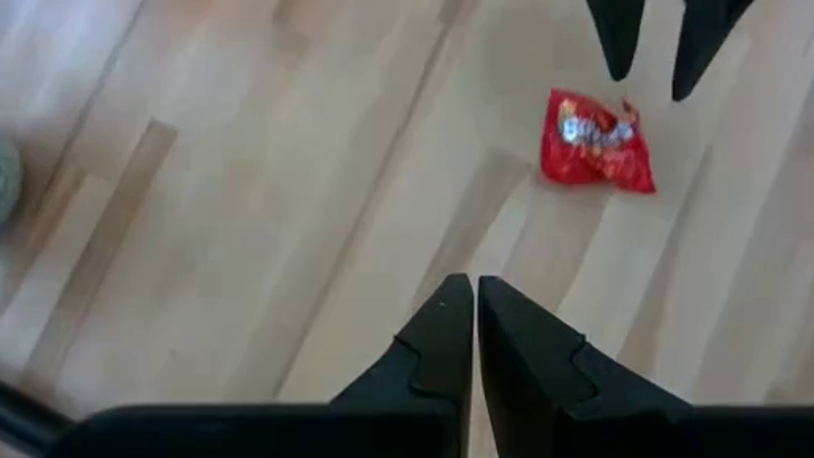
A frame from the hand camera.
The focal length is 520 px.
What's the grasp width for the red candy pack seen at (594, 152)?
6.4 cm

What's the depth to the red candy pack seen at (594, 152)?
32.1 cm

